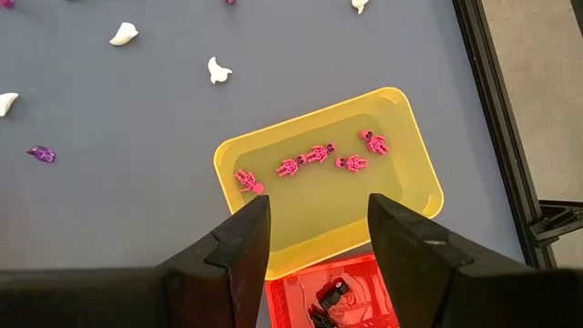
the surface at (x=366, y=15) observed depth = 34.4cm
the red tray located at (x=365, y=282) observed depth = 32.0cm
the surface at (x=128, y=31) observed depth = 31.5cm
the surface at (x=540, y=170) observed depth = 122.1cm
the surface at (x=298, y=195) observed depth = 32.1cm
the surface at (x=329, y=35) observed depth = 33.9cm
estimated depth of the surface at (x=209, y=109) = 32.4cm
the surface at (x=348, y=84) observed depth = 33.6cm
